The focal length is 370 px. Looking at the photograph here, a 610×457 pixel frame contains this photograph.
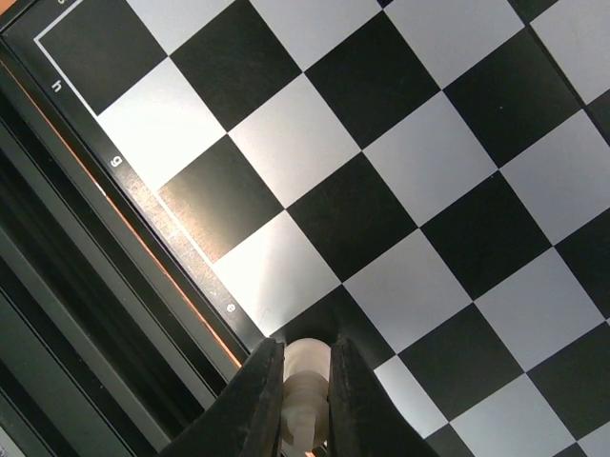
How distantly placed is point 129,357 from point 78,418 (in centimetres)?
3.2

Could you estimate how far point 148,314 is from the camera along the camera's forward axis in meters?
0.17

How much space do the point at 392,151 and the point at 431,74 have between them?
2.7 cm

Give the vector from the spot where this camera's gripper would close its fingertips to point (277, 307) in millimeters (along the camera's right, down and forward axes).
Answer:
(-11, -6, 33)

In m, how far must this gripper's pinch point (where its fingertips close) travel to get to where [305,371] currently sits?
0.004

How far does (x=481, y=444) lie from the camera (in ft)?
0.43

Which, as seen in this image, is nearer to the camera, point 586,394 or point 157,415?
point 586,394

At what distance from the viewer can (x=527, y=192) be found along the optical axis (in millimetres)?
121

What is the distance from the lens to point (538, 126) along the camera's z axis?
0.12 meters

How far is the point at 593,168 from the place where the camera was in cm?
11.9

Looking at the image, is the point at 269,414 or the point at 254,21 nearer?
the point at 269,414

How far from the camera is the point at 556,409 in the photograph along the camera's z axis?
12.8 cm

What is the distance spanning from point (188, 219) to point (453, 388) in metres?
0.11

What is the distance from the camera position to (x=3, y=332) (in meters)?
0.15

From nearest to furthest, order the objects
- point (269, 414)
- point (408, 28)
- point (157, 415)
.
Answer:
1. point (269, 414)
2. point (408, 28)
3. point (157, 415)

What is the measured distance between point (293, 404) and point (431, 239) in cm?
6.9

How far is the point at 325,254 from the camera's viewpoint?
126 mm

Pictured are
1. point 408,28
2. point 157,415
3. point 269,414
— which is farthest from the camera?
point 157,415

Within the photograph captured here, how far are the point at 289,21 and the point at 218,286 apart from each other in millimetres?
90

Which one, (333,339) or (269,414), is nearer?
(269,414)

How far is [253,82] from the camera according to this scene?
0.398 ft

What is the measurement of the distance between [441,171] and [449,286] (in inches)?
1.50

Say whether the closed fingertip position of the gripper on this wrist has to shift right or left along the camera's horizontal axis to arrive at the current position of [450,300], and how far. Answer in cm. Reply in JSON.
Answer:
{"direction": "right", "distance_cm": 4.8}

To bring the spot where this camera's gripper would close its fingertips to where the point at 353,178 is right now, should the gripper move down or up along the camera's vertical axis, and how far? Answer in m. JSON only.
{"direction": "up", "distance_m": 0.050}

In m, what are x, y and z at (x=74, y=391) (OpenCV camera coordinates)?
(-0.098, 0.069, 0.156)

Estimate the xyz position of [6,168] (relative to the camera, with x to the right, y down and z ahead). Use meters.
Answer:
(-0.132, -0.026, 0.163)

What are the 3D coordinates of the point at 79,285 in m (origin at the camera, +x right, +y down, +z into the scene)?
(-0.099, 0.025, 0.162)
